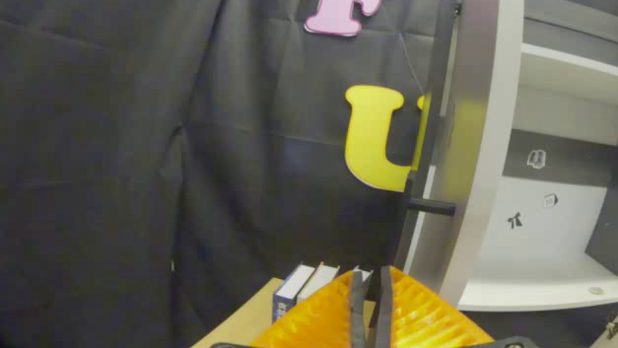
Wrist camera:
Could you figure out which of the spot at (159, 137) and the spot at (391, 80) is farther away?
the spot at (159, 137)
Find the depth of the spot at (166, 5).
36.9 in
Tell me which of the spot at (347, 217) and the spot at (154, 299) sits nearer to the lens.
the spot at (347, 217)
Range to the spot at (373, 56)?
31.2 in
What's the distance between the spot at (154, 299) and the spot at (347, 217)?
35.9 in
